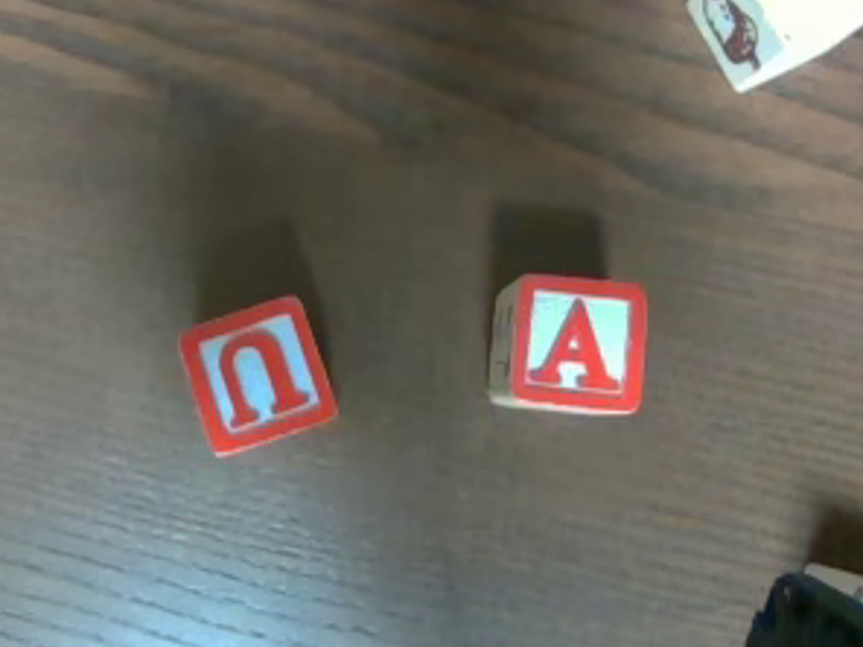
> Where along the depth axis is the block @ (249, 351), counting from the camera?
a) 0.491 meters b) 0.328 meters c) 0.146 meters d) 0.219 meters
d
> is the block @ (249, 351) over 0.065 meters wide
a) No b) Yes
a
